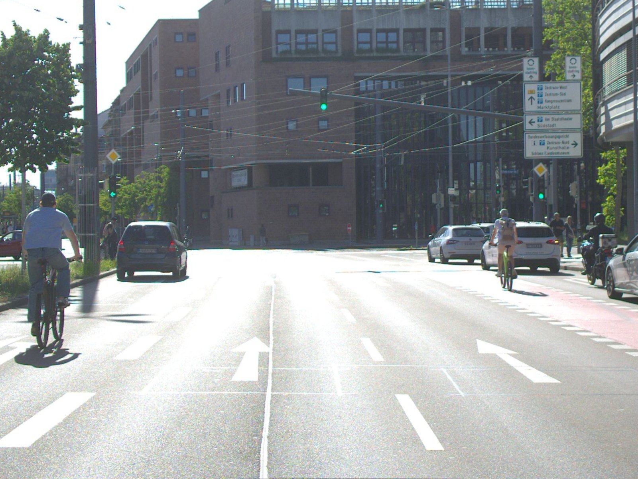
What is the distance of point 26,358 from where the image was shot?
15178 millimetres

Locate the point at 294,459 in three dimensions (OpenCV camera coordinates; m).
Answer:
(-0.16, 1.43, 8.96)

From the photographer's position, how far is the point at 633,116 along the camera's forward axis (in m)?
51.7

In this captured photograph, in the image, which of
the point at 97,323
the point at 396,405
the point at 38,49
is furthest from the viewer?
the point at 38,49

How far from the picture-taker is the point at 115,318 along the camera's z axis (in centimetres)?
2098

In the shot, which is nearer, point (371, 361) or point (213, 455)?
point (213, 455)

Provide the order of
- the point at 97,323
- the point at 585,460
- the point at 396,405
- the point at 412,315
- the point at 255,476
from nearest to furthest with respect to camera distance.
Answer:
the point at 255,476
the point at 585,460
the point at 396,405
the point at 97,323
the point at 412,315

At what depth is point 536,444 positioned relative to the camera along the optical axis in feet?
31.2

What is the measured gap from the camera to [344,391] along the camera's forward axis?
12460 mm

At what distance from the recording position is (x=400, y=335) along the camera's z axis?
1864cm

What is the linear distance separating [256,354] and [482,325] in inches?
227

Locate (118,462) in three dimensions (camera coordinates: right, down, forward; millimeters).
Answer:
(-1284, 1411, 8767)

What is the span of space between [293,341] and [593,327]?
5383mm

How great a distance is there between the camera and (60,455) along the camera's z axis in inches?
354

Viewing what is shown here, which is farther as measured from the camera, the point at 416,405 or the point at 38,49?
the point at 38,49

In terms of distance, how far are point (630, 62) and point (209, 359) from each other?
34370mm

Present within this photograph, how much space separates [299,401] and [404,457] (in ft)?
9.23

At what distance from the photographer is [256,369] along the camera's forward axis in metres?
14.2

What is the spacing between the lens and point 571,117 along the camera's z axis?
5183cm

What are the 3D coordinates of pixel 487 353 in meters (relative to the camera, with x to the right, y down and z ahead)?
(2.02, 1.36, 16.37)

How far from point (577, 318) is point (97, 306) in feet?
27.3

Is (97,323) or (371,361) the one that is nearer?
(371,361)

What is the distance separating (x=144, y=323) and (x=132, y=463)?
464 inches
